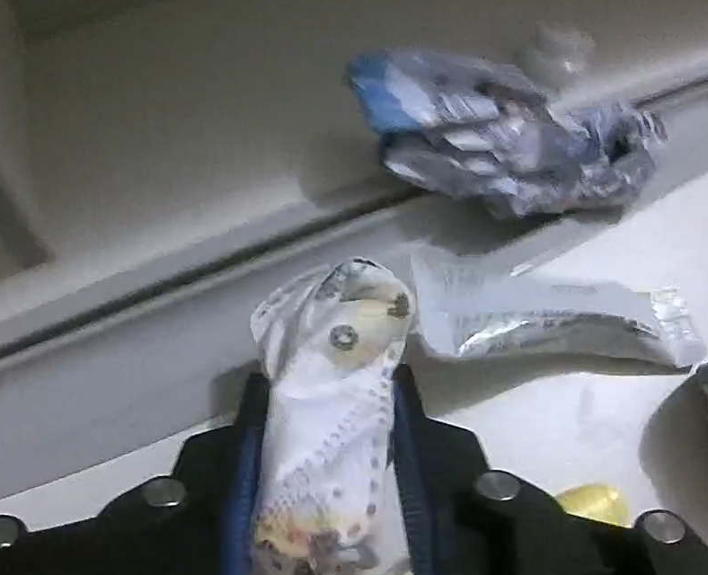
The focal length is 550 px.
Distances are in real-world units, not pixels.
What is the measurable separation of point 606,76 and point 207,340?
0.624 feet

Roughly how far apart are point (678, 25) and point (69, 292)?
1.045ft

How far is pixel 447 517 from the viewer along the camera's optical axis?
0.257ft

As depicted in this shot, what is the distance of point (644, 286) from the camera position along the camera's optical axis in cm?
15.3

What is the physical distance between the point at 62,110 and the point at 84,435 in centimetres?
12.3

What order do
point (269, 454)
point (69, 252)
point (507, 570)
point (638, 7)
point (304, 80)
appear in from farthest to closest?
point (638, 7)
point (304, 80)
point (69, 252)
point (269, 454)
point (507, 570)

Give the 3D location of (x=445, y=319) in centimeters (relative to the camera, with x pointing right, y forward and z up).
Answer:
(2.2, 13.3, -0.8)

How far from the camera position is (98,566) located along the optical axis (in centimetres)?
6.2

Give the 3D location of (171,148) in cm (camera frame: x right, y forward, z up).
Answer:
(-5.9, 16.8, 4.5)

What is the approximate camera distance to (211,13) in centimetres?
21.1

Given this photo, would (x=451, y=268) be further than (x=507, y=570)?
Yes

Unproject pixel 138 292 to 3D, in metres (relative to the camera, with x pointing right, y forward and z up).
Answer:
(-0.058, 0.141, -0.002)

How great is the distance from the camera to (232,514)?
3.10 inches

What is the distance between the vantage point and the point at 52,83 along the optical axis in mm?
184

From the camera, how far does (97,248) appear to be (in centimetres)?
14.6

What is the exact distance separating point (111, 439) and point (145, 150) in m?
0.095

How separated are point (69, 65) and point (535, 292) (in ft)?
0.637

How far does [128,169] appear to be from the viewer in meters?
0.162

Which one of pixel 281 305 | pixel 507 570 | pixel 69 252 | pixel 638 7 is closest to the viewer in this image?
pixel 507 570

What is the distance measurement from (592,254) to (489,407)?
0.061 meters

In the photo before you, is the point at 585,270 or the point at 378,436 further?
the point at 585,270

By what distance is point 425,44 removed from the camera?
0.677 feet

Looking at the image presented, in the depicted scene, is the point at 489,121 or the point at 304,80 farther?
the point at 304,80
